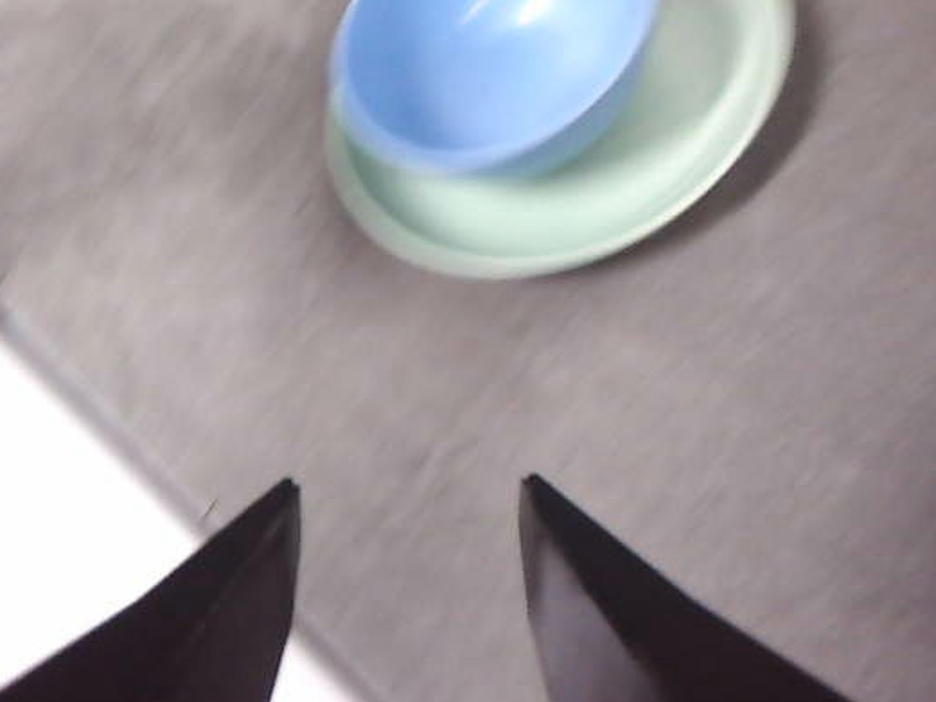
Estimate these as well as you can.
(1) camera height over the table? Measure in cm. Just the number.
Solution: 30.6
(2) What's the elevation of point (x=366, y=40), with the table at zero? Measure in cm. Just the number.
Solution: 4.6
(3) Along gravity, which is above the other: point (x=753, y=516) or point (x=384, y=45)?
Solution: point (x=384, y=45)
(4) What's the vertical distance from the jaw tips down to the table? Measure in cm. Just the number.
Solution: 19.2
